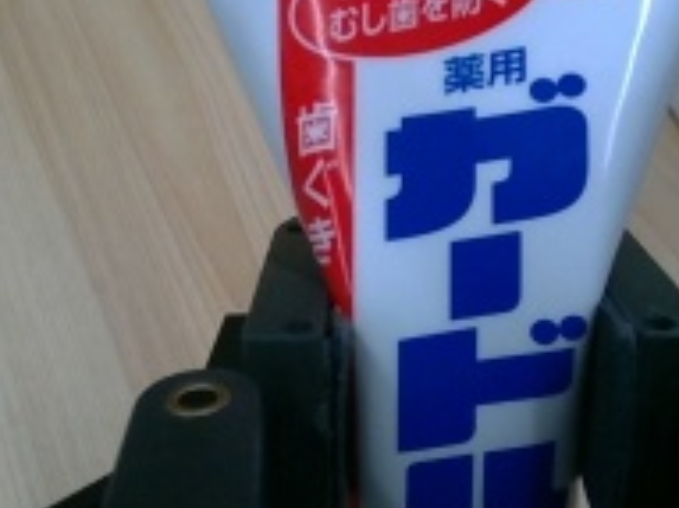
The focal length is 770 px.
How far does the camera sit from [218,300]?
224 mm

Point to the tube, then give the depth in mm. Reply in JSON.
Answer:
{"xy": [481, 143], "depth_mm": 72}

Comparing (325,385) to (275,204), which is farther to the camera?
(275,204)

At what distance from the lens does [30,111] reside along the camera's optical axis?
25.2 cm

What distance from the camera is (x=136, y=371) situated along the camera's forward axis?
216mm

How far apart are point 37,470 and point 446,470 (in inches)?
6.01

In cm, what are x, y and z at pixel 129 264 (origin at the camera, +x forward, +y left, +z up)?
(22.9, 6.1, -0.3)

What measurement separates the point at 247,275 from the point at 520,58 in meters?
0.165

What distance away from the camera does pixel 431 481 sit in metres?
0.086

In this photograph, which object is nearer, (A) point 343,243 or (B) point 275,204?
(A) point 343,243

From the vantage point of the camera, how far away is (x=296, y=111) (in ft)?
0.241

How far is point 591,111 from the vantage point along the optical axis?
71mm

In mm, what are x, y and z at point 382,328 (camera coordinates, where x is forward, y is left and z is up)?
(80, -4, -8)

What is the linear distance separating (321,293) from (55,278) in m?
0.166

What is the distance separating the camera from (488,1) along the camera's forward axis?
0.222 feet

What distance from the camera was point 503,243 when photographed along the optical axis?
7.6 cm
